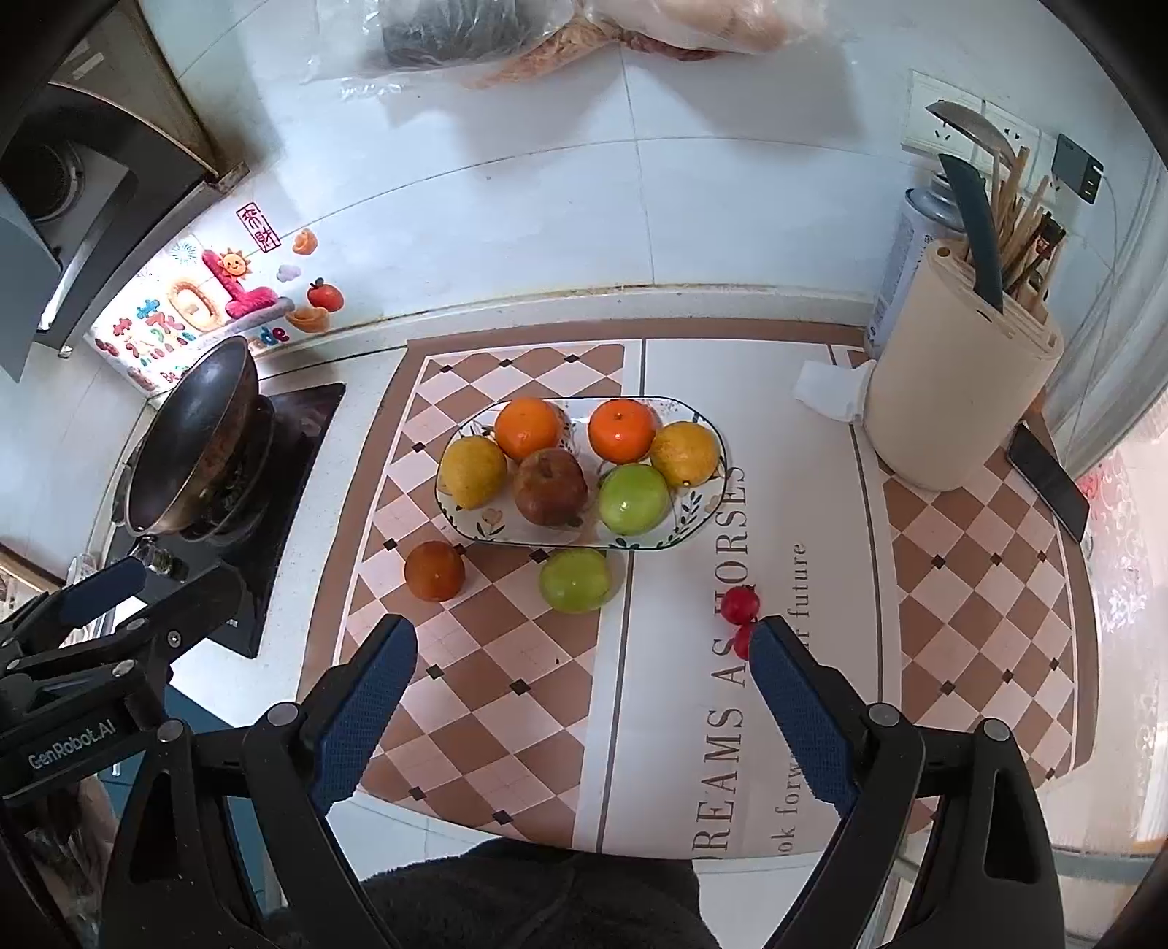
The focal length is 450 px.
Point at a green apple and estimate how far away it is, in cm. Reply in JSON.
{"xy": [634, 492], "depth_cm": 35.5}
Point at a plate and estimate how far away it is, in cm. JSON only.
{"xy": [496, 522], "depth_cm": 41.9}
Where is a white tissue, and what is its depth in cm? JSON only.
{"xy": [829, 390], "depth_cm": 41.7}
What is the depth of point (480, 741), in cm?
33.8
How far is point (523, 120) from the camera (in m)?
0.31
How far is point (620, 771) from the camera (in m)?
0.31
